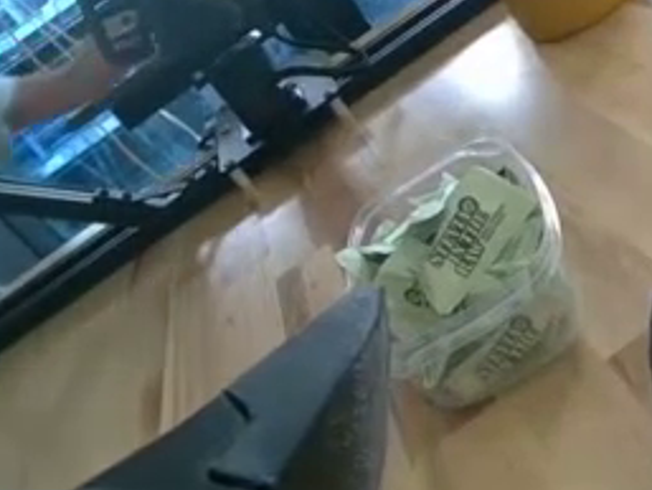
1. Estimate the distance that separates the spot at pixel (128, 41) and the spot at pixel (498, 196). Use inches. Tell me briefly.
My estimate is 13.3 in.
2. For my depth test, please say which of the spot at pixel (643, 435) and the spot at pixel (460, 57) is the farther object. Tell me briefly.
The spot at pixel (460, 57) is deeper.
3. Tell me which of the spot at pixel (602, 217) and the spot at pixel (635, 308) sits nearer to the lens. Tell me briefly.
the spot at pixel (635, 308)
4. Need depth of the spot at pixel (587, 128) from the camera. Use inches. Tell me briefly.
Its depth is about 17.8 in.
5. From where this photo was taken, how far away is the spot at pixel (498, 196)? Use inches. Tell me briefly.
Depth: 13.3 in.
